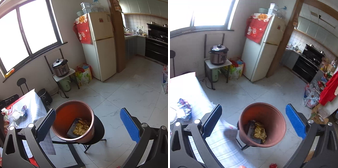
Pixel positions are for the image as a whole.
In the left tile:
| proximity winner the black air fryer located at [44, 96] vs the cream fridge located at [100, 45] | The cream fridge |
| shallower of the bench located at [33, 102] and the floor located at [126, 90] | The bench |
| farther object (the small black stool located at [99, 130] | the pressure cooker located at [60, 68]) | The pressure cooker |
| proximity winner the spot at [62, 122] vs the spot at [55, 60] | The spot at [62, 122] |
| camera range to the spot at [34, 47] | 1.27 metres |
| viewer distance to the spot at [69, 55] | 1.62 metres |
